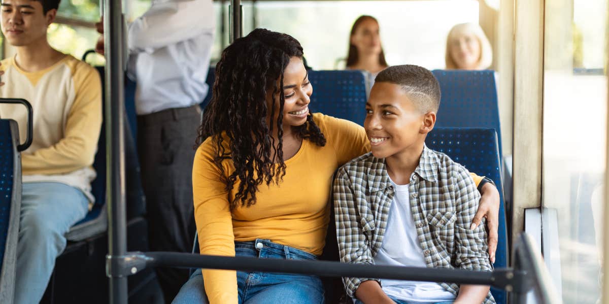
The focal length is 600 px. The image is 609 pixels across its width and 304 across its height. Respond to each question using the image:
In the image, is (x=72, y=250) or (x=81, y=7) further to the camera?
(x=81, y=7)

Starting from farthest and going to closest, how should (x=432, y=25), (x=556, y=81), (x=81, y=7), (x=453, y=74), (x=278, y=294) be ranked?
(x=432, y=25) → (x=81, y=7) → (x=453, y=74) → (x=556, y=81) → (x=278, y=294)

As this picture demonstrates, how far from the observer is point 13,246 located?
6.60 feet

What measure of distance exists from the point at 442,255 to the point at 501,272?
456 millimetres

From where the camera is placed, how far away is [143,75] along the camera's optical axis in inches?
118

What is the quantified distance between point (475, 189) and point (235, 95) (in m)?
0.70

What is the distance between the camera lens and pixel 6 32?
257cm

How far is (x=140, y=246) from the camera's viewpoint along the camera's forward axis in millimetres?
3285

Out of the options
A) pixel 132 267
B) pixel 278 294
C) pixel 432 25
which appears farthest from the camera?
pixel 432 25

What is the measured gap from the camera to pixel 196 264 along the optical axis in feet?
3.86

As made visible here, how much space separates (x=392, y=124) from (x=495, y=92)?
0.90 m

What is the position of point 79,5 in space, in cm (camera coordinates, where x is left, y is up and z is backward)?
(148, 96, -393)

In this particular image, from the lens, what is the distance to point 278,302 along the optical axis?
4.89ft

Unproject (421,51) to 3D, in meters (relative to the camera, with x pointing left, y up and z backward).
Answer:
(-1.31, 1.12, -6.69)

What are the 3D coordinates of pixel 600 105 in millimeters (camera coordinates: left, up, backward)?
(-683, 107, -1381)

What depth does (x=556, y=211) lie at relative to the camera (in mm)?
1947

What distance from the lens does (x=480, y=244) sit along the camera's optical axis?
1.55 m

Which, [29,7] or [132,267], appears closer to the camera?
[132,267]

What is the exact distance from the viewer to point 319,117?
180 centimetres

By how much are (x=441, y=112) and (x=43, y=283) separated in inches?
65.1

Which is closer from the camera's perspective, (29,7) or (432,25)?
(29,7)

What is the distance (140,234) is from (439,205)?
211cm

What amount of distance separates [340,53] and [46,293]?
17.4 ft
